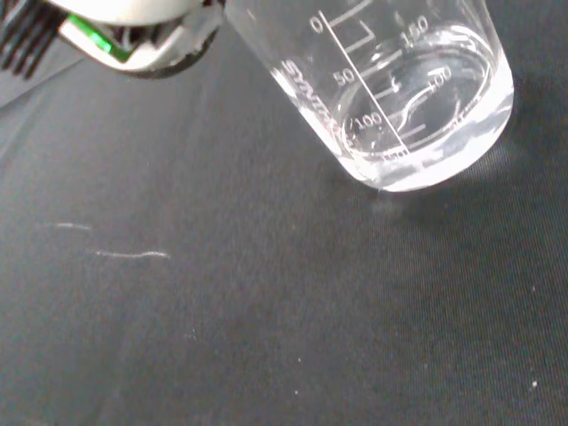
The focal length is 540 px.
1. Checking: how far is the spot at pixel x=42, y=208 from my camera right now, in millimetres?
358 millimetres
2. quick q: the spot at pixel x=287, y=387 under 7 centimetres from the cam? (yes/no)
no
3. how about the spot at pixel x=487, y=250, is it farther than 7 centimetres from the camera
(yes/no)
yes
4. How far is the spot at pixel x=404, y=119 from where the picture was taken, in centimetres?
16.4 centimetres
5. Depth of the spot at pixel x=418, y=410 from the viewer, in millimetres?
143 millimetres
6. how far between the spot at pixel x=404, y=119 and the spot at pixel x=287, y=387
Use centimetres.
9.0 centimetres
